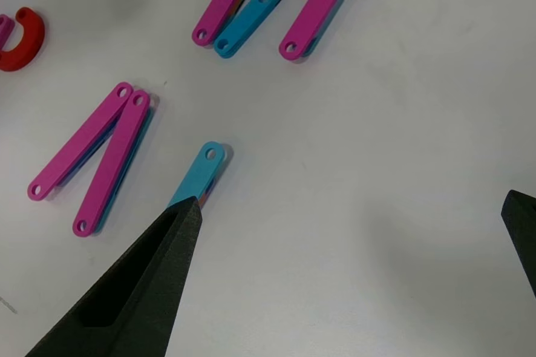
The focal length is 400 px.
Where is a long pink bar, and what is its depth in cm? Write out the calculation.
Pixel: (62, 164)
Edge pixels: (31, 198), (131, 85)
Size in the image = sqrt((131 - 31)^2 + (198 - 85)^2) = 151 px
Physical size ≈ 13.0 cm
Distance = focal length * physical size / size in the image = 400 * 13.0 / 151 = 34.4 cm
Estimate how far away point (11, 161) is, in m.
0.364
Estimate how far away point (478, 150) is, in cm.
25.6
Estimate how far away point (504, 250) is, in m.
0.239
